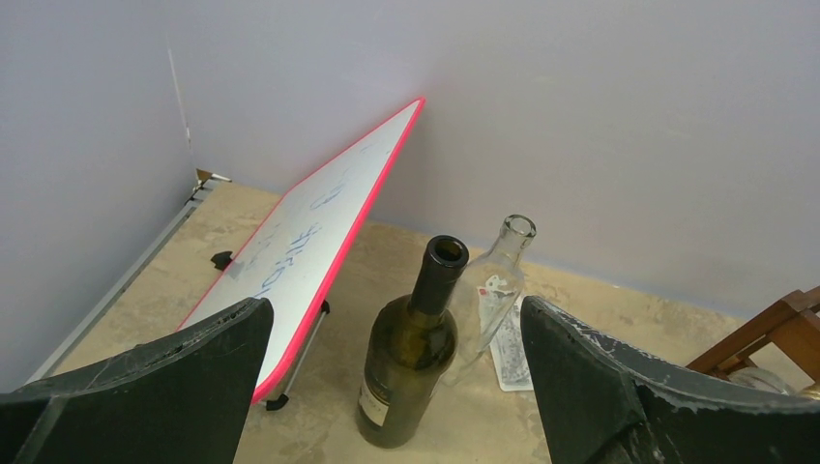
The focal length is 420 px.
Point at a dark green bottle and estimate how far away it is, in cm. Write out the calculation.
Pixel: (414, 335)
Endpoints: (371, 333), (454, 349)
Size in pixels = sqrt((454 - 371)^2 + (349 - 333)^2) = 85 px
Actual size ≈ 7.0 cm
Distance from the camera = focal length * actual size / size in pixels = 420 * 7.0 / 85 = 34.6 cm
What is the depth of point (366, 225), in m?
0.690
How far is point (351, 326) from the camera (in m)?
0.554
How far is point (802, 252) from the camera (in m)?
0.595
